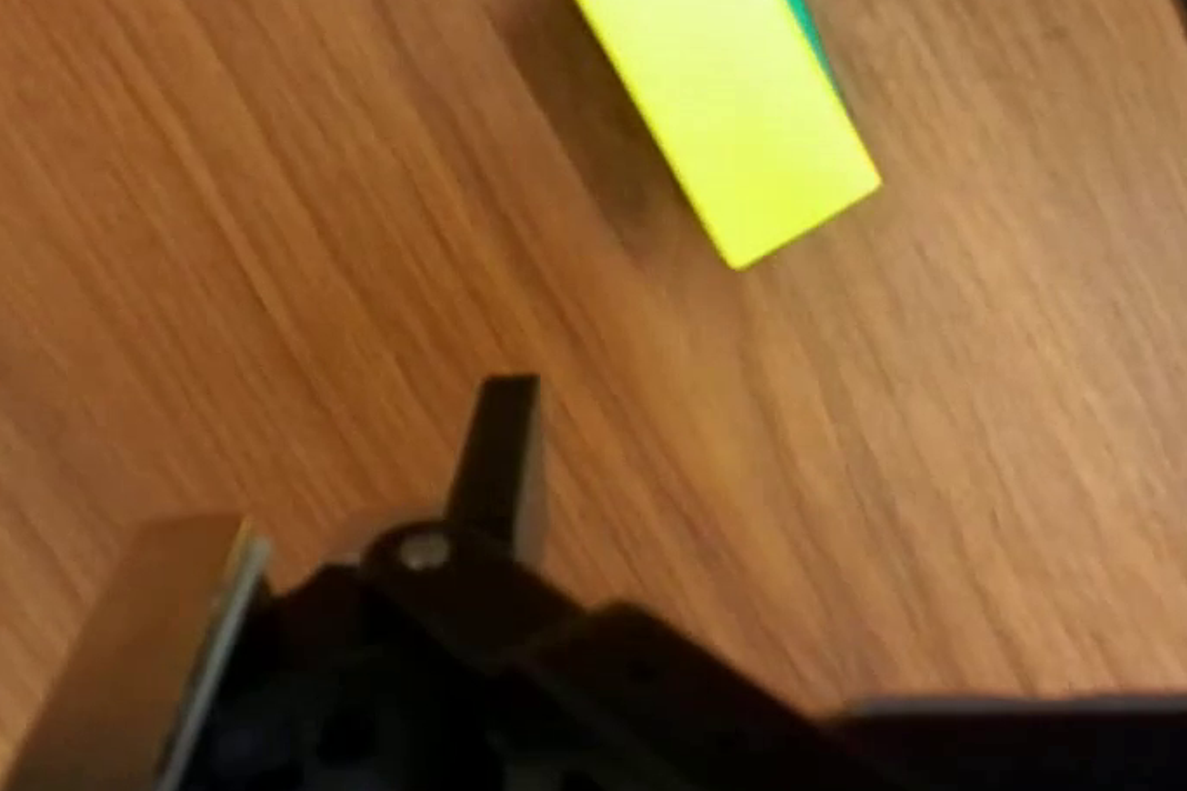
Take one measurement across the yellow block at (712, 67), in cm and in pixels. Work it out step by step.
Physical size ≈ 2.8 cm
Edge pixels: (641, 108), (797, 20)
Apparent size = √((797 - 641)² + (108 - 20)²) = 179 px
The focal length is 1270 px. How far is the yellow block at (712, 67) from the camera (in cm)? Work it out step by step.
Depth = focal length × physical size / apparent size = 1270 × 2.8 / 179 = 19.9 cm
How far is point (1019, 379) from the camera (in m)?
0.265
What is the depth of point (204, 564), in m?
0.108
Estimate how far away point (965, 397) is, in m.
0.264
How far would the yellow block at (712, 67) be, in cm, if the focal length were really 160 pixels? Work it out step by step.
Depth = focal length × physical size / apparent size = 160 × 2.8 / 179 = 2.5 cm
